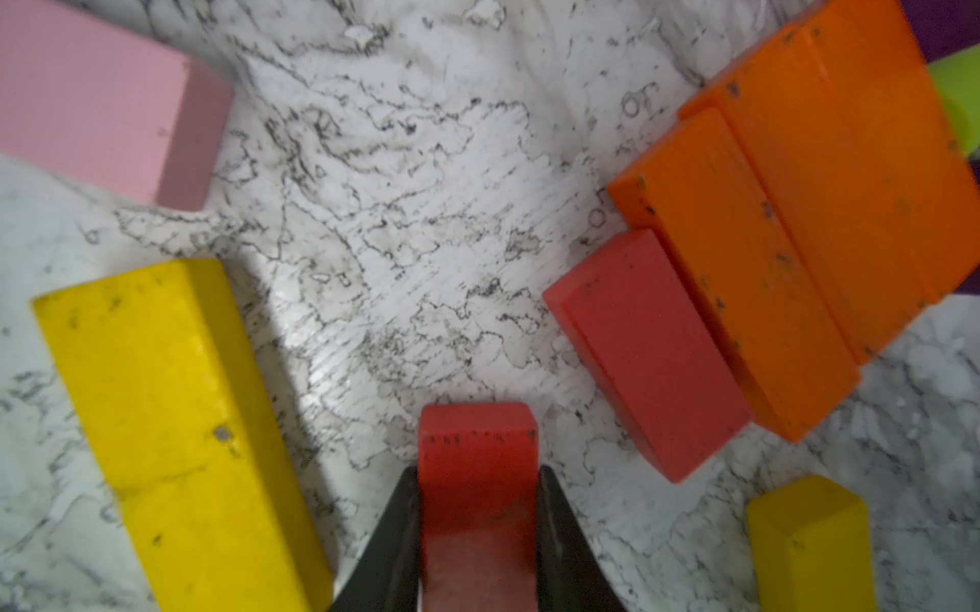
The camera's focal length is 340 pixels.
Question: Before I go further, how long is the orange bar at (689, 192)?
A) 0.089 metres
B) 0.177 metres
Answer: A)

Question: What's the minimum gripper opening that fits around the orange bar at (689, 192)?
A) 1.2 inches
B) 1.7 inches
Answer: A)

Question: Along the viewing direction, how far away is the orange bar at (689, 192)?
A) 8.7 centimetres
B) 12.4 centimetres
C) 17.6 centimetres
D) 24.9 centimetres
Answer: A)

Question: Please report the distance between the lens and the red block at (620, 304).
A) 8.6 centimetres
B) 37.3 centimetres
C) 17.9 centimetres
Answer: A)

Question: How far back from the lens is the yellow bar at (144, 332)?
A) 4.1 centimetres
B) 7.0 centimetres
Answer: B)

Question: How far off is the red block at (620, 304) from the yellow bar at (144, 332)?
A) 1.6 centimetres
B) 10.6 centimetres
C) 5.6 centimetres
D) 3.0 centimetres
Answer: B)

